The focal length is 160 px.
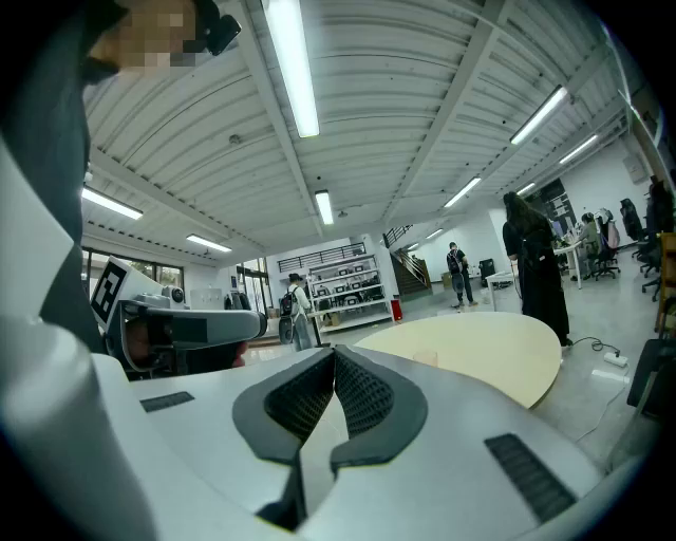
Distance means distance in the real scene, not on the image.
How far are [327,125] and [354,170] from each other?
3.288 feet

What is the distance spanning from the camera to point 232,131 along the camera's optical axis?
1233 mm

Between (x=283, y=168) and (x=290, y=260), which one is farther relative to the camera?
(x=290, y=260)

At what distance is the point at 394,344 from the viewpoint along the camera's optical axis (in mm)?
823

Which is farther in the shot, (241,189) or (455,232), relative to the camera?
(455,232)

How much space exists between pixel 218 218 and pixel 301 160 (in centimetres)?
207.1

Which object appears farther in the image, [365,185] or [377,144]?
[365,185]

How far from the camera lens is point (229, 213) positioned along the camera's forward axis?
2.712m

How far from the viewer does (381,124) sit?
61.98 inches

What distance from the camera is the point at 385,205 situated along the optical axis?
3.824 m

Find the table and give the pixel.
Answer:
(486,348)

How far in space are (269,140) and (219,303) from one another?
16.053 feet

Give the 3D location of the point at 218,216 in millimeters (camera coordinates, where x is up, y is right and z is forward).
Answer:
(993, -2280, 2641)

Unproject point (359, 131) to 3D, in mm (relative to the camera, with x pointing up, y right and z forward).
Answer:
(1721, 315, 1661)

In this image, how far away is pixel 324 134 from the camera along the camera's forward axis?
1.635 meters

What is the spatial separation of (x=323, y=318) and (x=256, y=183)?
12.285 ft

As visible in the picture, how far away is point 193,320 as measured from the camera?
94mm

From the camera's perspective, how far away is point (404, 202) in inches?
147.61
